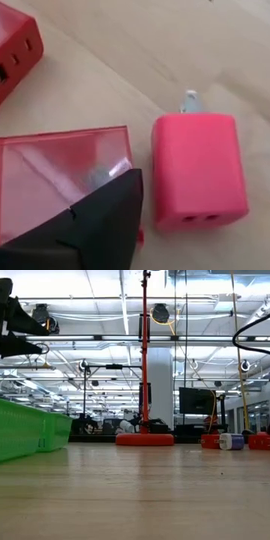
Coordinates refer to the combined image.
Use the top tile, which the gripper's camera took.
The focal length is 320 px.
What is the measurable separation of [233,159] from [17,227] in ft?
0.245

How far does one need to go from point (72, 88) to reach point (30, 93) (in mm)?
19

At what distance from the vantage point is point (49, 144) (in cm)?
11.7

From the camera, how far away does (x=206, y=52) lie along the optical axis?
168 millimetres

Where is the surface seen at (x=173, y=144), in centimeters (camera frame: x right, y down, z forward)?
(1.4, 0.3, 11.3)

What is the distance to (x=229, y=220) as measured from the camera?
11.3cm

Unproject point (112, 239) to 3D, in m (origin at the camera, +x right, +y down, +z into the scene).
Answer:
(-0.005, 0.025, 0.077)

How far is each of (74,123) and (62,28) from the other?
6.0 cm

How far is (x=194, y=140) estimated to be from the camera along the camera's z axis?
11.4cm

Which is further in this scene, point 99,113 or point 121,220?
point 99,113

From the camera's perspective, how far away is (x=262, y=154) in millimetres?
140

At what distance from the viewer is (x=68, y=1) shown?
184 mm

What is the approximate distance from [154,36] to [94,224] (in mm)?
129

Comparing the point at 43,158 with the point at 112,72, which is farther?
the point at 112,72

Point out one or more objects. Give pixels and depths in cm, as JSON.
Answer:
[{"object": "pink block", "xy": [195, 174], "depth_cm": 10.8}]

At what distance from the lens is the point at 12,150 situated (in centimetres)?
11.6

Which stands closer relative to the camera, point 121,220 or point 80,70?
point 121,220

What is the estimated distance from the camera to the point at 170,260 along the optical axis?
120mm
